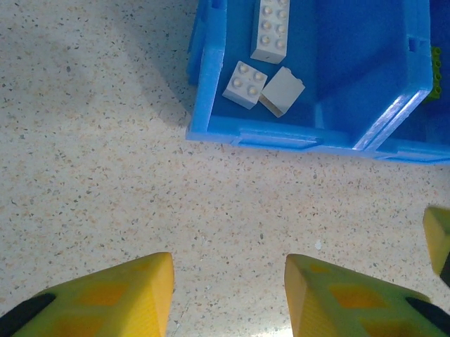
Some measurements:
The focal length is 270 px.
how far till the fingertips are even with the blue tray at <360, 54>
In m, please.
Still 0.186 m.

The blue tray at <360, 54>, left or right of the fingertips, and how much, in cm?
From here, 11.1 cm to the right.

